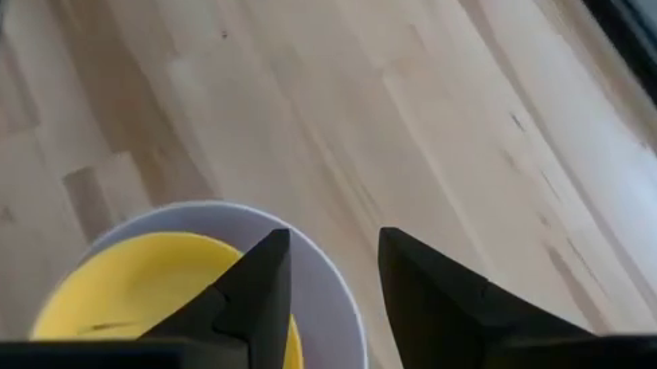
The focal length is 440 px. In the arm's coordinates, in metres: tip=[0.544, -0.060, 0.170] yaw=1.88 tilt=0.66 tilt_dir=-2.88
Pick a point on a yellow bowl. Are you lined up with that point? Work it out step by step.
Yellow bowl: pixel (136, 290)
Going straight down, the gripper lands at: (311, 276)
Error right in the image ≈ -0.088 m
Error up in the image ≈ -0.008 m
Image right, in the arm's axes = (cos(yaw), sin(yaw)) = (cos(1.88), sin(1.88)) = (-0.304, 0.953)
Image up, in the arm's axes = (-sin(yaw), cos(yaw)) = (-0.953, -0.304)
Move = error right × image right + error up × image up = -0.088 × (-0.304, 0.953) + (-0.008) × (-0.953, -0.304) = (0.034, -0.081) m
New position = tip + move = (0.544, -0.060) + (0.034, -0.081) = (0.578, -0.141) m
Length of the move = √(0.034² + (-0.081)²) = 0.088 m
Lined up (within 0.02 m)? 0.088 ≥ 0.02, so no
